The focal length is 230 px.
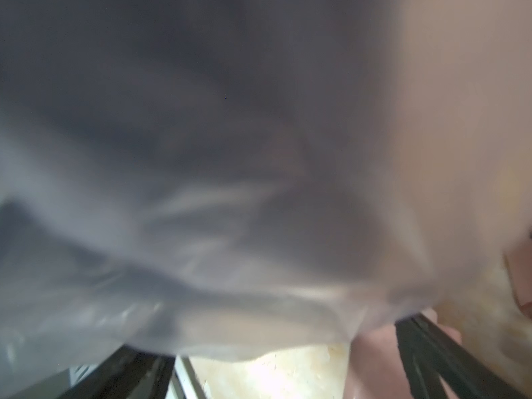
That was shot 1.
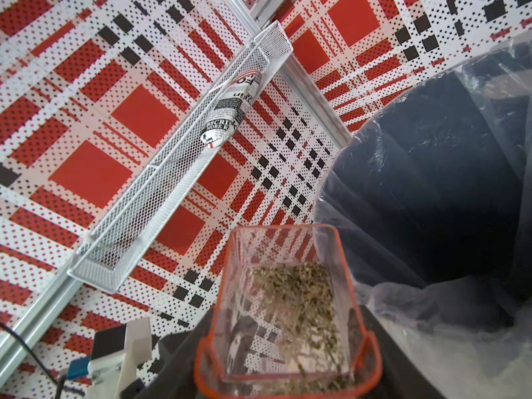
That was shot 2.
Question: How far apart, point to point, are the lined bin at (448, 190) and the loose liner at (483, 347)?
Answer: 0.217m.

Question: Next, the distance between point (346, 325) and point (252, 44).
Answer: 0.486m.

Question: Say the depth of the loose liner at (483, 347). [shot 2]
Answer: 0.093m.

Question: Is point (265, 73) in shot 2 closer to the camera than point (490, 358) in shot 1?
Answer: No.

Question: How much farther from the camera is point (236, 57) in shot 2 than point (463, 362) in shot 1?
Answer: 0.387m.

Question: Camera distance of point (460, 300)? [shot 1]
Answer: 0.167m.

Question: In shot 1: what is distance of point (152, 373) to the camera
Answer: 0.085m.

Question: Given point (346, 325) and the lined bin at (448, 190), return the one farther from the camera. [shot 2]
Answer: The lined bin at (448, 190).

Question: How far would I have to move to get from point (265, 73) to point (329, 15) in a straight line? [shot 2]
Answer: 0.150m.

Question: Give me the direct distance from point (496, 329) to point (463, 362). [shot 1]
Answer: 0.148m.

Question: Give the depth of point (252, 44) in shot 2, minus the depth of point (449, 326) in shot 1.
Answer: 0.275m.

